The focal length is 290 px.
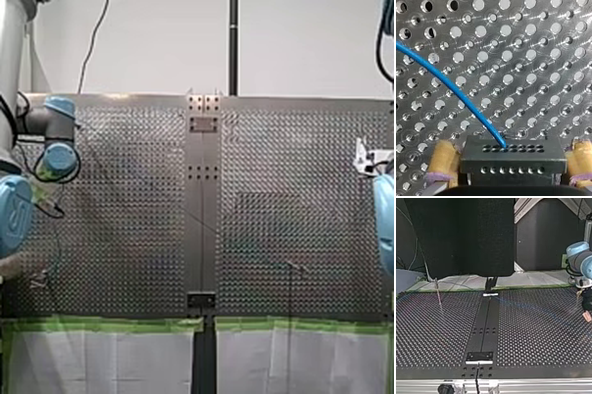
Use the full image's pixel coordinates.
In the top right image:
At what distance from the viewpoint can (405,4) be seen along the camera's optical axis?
0.24 metres

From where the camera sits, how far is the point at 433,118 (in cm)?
26.4

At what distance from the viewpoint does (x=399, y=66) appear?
251 millimetres

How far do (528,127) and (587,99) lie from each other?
5.8cm

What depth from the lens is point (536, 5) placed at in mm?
234

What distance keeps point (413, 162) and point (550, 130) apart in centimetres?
12.9

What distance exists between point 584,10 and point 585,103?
79mm

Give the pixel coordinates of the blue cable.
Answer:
(423, 65)

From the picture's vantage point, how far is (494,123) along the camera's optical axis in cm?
26.3

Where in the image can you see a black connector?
(513, 159)

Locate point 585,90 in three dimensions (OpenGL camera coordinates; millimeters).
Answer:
(80, 6, -255)

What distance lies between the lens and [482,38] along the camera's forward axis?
0.24 metres

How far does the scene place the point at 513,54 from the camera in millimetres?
245

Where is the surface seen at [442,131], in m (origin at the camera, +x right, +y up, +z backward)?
(-0.046, -0.030, -0.266)

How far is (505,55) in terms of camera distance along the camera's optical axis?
24.5 centimetres
